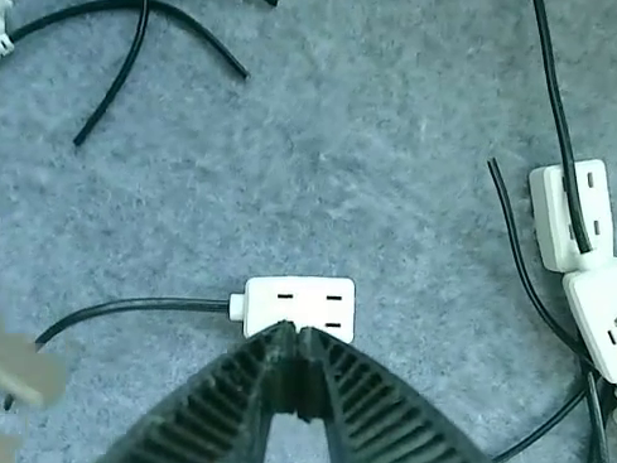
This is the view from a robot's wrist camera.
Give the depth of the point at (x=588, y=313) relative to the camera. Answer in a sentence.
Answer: The depth of the point at (x=588, y=313) is 0.244 metres.
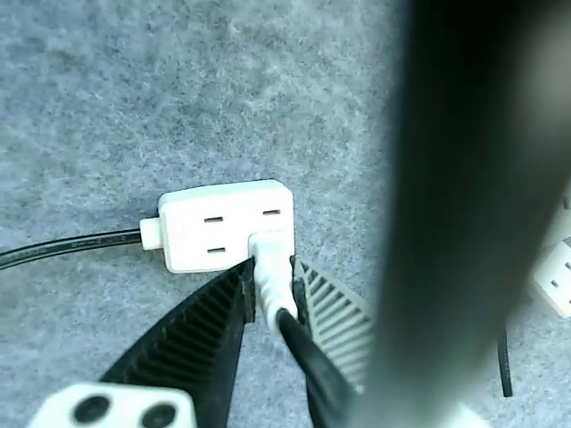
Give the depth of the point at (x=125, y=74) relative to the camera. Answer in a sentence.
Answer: The depth of the point at (x=125, y=74) is 0.146 metres.
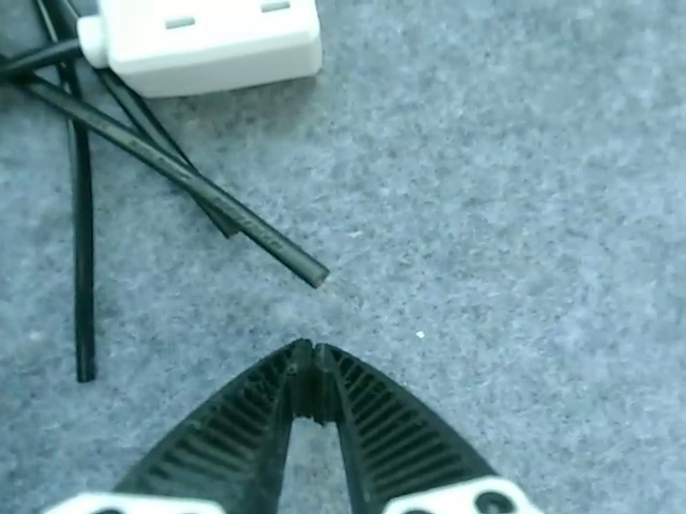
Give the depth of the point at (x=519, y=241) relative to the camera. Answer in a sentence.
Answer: The depth of the point at (x=519, y=241) is 0.137 metres.
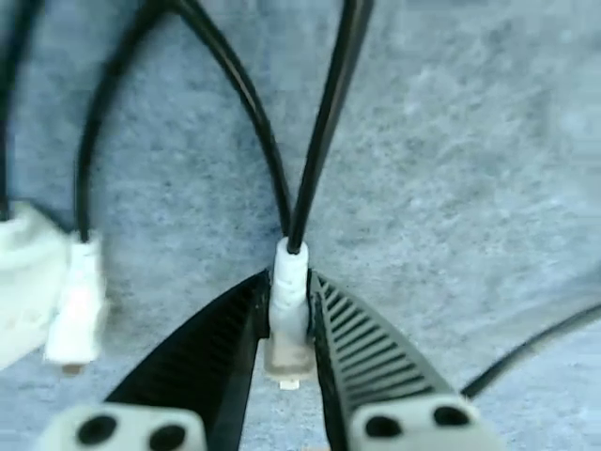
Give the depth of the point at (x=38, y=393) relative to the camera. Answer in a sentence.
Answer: The depth of the point at (x=38, y=393) is 0.181 metres.
